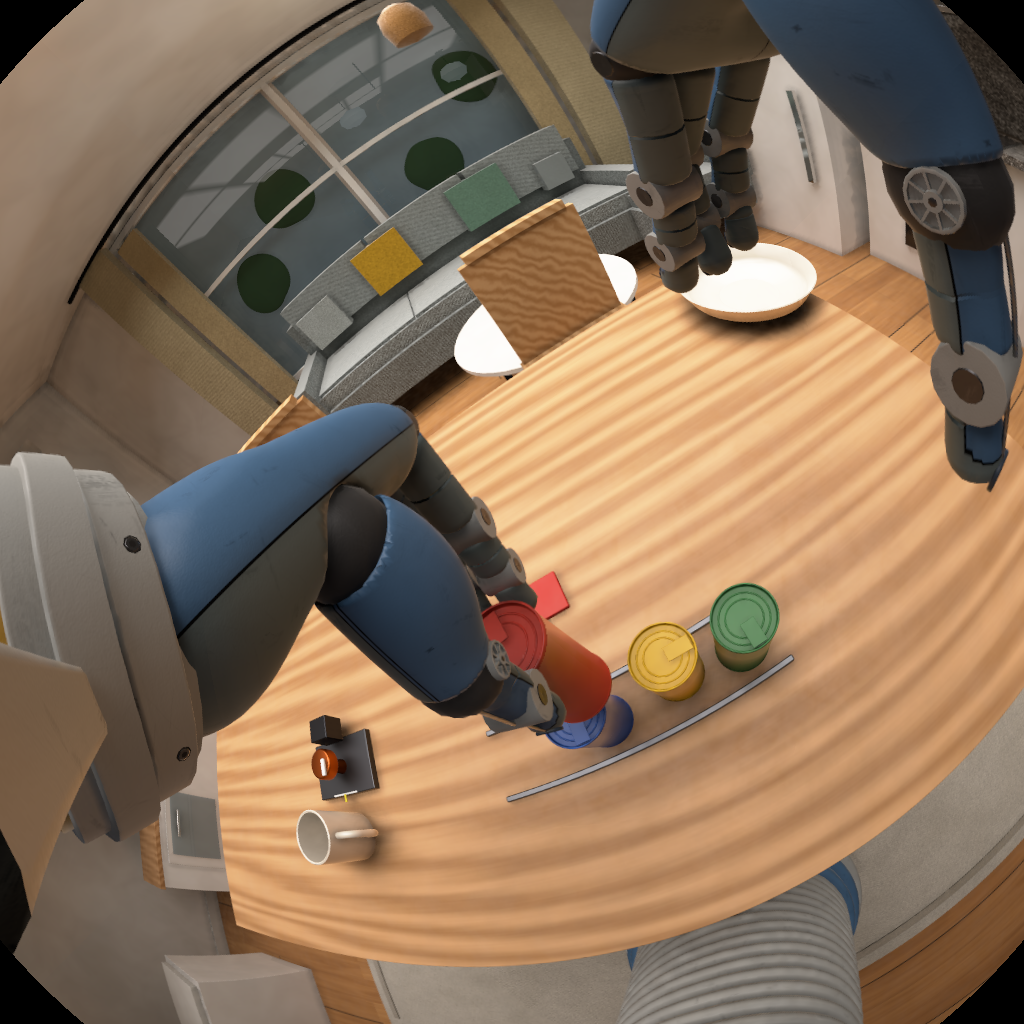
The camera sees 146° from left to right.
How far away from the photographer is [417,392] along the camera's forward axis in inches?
108.06

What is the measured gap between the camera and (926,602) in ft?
0.85

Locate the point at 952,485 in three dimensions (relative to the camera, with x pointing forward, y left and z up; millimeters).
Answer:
(282, -548, 33)

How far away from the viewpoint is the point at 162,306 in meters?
1.89

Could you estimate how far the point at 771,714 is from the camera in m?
0.31

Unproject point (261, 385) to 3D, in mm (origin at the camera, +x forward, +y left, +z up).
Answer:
(2659, 1989, 1004)

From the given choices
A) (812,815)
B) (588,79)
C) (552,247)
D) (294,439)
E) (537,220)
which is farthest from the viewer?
(588,79)

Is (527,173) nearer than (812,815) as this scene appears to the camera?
No

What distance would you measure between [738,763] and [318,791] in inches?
25.46

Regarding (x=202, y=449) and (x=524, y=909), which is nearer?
(x=524, y=909)

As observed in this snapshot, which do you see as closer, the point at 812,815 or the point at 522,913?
the point at 812,815

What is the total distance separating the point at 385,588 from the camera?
0.11 m

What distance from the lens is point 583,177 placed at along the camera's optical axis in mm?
2147

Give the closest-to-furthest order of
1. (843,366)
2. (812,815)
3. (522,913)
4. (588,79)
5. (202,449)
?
(812,815), (522,913), (843,366), (588,79), (202,449)

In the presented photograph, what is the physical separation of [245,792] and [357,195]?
3.31m

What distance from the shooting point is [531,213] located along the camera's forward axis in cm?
98.4

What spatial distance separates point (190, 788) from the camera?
4.500ft

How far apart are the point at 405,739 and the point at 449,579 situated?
1.667 ft

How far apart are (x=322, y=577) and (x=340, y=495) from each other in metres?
0.03

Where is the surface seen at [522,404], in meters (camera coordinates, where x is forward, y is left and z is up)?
(0.760, -0.020, 0.208)

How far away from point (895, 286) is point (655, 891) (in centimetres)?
256.9

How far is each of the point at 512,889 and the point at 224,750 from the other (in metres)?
0.84

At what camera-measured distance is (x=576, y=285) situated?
1178 millimetres
